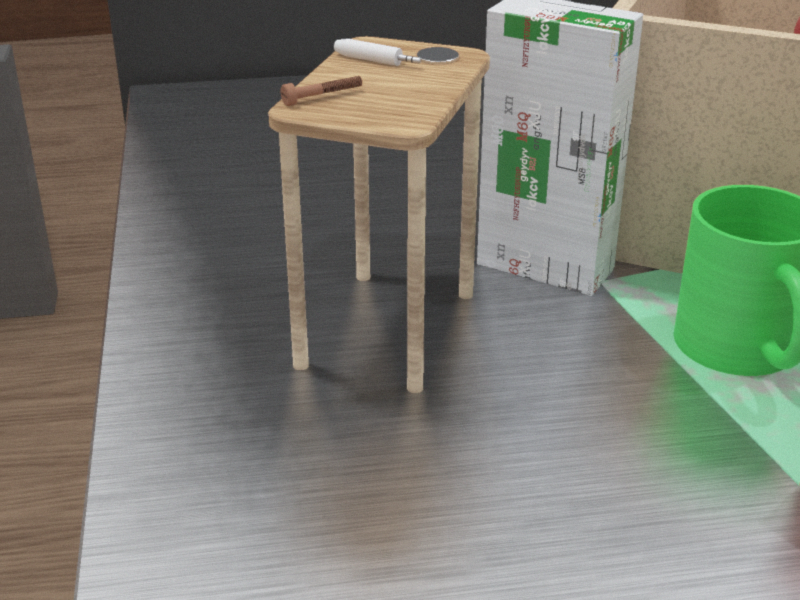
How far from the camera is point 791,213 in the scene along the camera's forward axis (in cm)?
67.9

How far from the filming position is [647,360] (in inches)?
27.00

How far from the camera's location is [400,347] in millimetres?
698

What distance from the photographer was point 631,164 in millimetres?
746

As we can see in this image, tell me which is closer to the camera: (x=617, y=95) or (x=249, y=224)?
(x=617, y=95)

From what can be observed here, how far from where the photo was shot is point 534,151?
718 mm

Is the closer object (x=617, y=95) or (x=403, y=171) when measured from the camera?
(x=617, y=95)

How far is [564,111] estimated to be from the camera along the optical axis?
694 millimetres

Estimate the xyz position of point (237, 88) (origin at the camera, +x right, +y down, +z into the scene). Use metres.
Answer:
(-0.152, -0.198, 1.062)

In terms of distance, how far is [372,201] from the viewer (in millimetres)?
865

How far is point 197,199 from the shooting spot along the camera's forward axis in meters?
0.868

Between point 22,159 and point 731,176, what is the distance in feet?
5.880

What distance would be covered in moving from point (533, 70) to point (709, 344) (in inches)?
7.72

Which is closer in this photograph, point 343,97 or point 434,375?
point 343,97

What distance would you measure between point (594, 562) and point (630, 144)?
0.306 metres

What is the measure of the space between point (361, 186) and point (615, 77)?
17.3 cm

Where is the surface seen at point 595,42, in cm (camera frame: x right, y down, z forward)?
(11.4, -15.1, 66.3)
